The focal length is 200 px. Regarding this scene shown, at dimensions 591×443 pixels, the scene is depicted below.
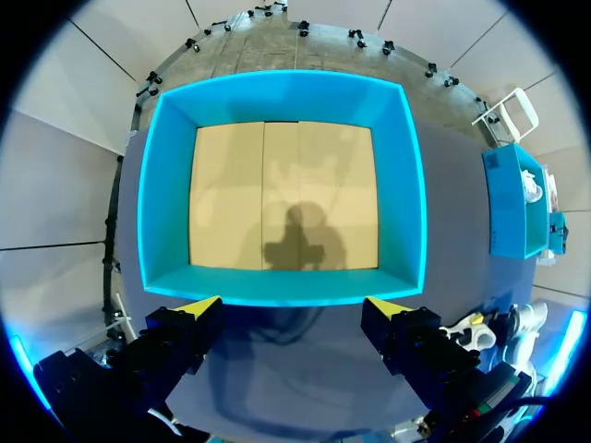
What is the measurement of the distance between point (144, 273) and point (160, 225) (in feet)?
0.257

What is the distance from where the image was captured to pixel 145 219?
8.27 inches

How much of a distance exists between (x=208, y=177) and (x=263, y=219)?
0.134m

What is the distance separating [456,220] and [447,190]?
0.246ft

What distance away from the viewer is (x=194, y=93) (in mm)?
224

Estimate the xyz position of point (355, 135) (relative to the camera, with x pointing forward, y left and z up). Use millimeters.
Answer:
(338, -119, 177)

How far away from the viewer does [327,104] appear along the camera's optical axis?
0.278m

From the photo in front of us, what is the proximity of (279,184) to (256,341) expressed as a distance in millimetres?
309

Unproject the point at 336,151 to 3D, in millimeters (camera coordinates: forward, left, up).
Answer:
(338, -79, 137)

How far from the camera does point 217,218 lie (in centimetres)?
33.5

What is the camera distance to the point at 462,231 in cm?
34.6

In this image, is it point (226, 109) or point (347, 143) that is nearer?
point (226, 109)

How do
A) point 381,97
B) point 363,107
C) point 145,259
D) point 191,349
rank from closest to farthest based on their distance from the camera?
1. point 191,349
2. point 145,259
3. point 381,97
4. point 363,107

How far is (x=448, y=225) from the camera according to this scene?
1.135ft

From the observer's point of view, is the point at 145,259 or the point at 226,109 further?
the point at 226,109

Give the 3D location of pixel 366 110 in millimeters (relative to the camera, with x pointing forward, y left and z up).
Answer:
(281, -126, 202)

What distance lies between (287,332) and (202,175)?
0.344m

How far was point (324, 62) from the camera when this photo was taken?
1.116 m

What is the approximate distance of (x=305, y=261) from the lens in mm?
335

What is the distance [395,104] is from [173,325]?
0.345m

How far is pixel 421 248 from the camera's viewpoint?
204 mm

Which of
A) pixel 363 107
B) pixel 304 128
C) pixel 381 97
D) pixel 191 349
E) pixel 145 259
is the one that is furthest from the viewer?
pixel 304 128

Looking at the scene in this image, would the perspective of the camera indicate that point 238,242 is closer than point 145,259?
No
